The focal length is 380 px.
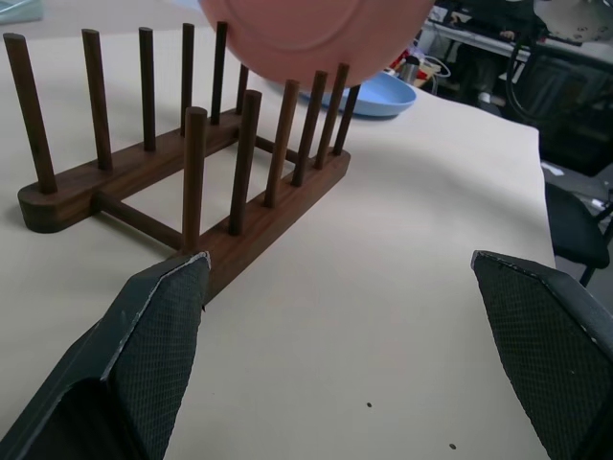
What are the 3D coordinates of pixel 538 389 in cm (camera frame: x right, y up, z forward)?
(4.6, -3.1, 7.4)

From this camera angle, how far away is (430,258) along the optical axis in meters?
0.260

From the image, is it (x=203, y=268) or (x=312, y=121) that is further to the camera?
(x=312, y=121)

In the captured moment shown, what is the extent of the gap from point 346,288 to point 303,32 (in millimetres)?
176

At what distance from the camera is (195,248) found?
0.176m

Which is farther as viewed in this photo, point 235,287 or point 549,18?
point 549,18

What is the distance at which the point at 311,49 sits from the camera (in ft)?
0.855

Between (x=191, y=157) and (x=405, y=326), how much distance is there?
0.138 m

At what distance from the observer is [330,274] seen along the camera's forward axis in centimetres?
22.6

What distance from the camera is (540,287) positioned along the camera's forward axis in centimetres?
7.4

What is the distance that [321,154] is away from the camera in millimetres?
289

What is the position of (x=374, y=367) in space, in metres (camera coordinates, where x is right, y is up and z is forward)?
(0.032, -0.063, 0.178)

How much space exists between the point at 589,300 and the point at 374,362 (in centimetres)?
12.3

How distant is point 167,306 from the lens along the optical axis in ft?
0.245

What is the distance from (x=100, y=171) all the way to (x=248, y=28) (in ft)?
0.479

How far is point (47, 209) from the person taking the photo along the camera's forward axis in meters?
0.197

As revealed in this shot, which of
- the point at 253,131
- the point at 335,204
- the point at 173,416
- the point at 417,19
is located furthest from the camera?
the point at 335,204

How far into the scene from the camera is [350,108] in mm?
305

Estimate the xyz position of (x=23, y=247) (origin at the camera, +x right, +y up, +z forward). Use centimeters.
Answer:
(-14.4, -0.8, 19.1)

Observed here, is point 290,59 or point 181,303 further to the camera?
point 290,59

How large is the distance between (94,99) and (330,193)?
17.2 cm

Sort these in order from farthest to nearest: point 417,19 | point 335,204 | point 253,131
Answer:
point 335,204, point 417,19, point 253,131
